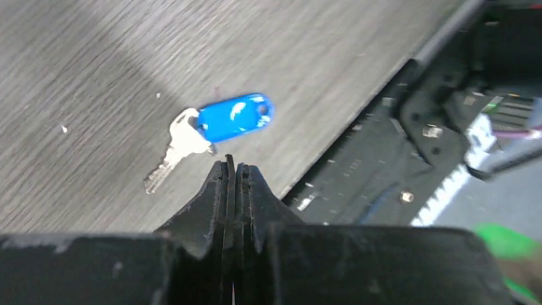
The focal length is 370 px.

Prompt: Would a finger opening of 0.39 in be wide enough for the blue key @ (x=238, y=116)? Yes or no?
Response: No

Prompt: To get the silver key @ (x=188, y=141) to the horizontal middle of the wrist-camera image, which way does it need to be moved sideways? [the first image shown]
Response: right

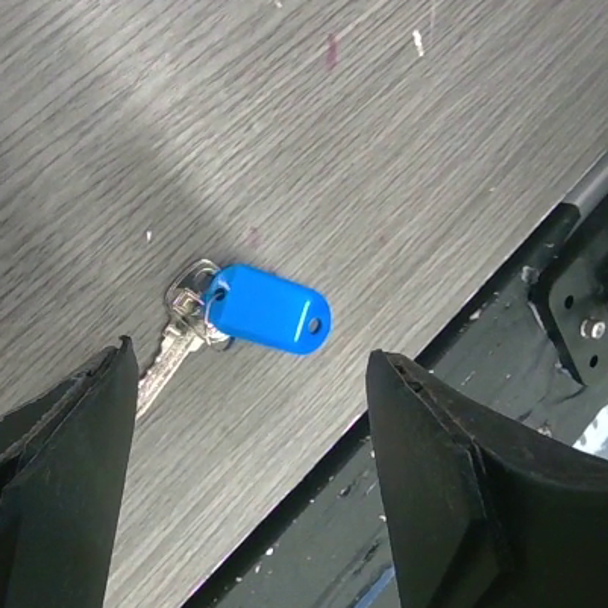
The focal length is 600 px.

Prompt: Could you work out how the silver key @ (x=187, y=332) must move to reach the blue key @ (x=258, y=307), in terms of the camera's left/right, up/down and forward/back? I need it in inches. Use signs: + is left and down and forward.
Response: [-0.8, -0.3, +0.2]

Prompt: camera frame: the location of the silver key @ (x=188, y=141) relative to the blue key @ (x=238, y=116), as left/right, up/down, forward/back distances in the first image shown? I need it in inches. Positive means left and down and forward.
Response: [+1.1, +0.6, -0.2]

